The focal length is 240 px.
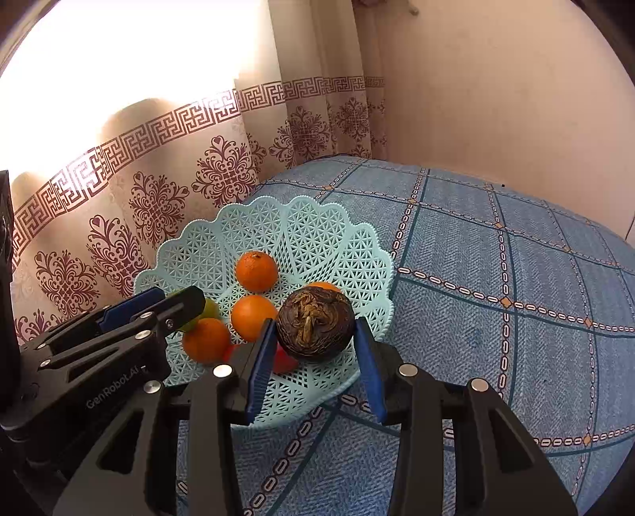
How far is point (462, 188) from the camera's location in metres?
0.340

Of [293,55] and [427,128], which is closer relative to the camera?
[293,55]

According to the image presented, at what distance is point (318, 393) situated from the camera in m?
0.121

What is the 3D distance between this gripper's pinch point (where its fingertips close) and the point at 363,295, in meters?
0.065

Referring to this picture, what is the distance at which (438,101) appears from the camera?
771 mm

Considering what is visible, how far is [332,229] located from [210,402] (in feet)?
0.622

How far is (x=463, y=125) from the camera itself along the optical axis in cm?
77.9

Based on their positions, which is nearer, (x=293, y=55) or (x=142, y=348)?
(x=142, y=348)

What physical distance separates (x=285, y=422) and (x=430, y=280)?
0.180 metres

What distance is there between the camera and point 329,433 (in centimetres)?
13.2

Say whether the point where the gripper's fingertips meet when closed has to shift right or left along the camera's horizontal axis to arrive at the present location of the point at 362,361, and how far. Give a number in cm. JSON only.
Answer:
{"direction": "right", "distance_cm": 1.9}

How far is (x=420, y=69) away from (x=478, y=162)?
478mm

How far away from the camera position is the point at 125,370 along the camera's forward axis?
0.060 metres

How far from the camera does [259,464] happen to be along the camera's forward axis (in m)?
0.118

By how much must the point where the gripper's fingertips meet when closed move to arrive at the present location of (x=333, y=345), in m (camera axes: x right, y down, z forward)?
(0.007, 0.002, -0.022)

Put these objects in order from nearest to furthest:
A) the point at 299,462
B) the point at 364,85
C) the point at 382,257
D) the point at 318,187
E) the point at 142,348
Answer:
the point at 142,348, the point at 299,462, the point at 382,257, the point at 318,187, the point at 364,85

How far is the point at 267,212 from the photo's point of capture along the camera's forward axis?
253 millimetres

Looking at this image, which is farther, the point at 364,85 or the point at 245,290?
the point at 364,85

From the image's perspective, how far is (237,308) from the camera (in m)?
0.179

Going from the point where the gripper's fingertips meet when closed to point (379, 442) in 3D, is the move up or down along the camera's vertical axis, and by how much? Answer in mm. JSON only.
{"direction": "down", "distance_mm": 81}

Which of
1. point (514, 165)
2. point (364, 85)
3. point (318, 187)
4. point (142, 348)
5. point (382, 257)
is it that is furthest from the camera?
point (514, 165)

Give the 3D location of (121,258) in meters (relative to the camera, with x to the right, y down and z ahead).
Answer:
(-0.231, -0.004, 0.224)

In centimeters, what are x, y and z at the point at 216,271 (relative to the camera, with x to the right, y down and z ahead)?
(-10.5, 1.0, 24.2)

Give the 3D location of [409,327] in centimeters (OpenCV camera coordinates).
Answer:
(7.7, 5.4, 18.4)

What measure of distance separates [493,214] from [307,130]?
1.513 feet

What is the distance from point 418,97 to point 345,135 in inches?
18.40

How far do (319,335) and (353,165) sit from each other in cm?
40.0
